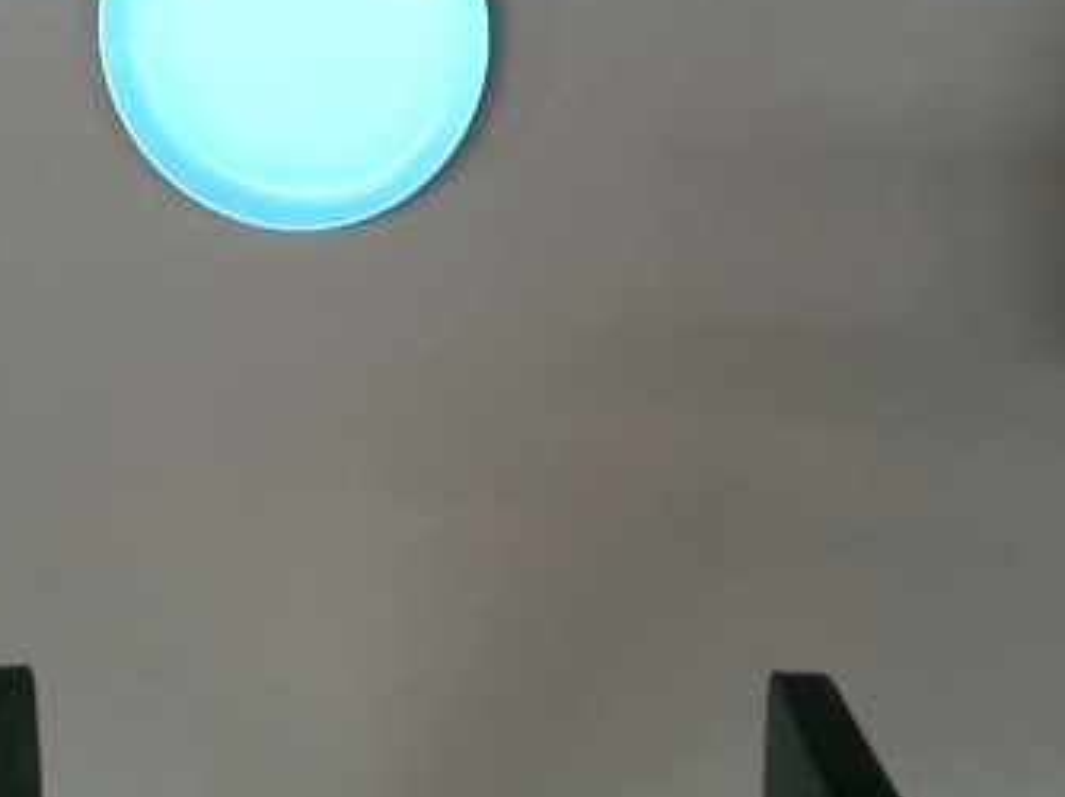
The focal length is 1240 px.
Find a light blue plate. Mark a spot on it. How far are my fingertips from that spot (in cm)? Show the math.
Where the fingertips would meet: at (401, 742), depth: about 16.4 cm
Light blue plate: at (294, 14), depth: about 58.8 cm
Ahead = object depth - fingertip depth = 58.8 - 16.4 = 42.4 cm
Right of the fingertips: about -7.7 cm
Down from the fingertips: about -18.6 cm
Total distance = sqrt(ahead^2 + right^2 + down^2) = sqrt(42.4^2 + (-7.7)^2 + (-18.6)^2) = 46.9 cm
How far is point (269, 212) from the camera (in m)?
0.605
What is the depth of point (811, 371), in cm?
62.4
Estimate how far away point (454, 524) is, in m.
0.657
